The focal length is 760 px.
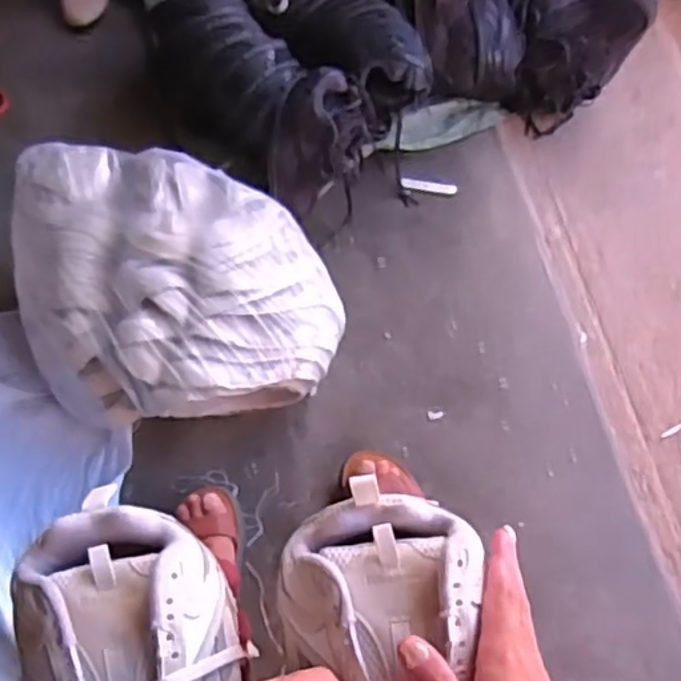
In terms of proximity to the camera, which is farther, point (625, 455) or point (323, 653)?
point (625, 455)

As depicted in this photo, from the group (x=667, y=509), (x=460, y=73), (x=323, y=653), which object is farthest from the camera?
(x=460, y=73)

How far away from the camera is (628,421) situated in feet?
3.469

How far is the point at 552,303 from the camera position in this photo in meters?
1.173

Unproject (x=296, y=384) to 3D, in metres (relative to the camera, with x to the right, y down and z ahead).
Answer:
(-0.057, 0.064, 0.977)

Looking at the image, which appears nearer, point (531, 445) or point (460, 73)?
point (531, 445)

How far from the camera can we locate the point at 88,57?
1.457 metres

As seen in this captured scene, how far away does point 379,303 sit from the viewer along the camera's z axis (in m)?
1.160

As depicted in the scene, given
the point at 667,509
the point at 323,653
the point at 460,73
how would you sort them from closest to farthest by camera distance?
the point at 323,653 < the point at 667,509 < the point at 460,73

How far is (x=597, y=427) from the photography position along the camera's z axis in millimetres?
1046

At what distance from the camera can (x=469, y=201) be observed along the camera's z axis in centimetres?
128.4

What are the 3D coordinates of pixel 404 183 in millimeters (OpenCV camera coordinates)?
(102, -239, 1288)

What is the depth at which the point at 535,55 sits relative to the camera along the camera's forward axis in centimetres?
131.6

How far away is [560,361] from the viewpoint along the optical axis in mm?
1109

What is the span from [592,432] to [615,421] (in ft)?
0.137

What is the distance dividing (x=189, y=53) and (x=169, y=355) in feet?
1.761

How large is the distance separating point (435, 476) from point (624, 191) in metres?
0.621

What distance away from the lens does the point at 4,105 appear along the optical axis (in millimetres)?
1384

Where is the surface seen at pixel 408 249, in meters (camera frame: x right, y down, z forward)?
(0.104, -0.128, 1.216)

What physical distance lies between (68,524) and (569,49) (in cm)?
114.5

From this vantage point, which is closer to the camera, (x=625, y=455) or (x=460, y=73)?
(x=625, y=455)

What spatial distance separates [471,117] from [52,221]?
2.400 feet

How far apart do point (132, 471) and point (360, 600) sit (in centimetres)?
64.0
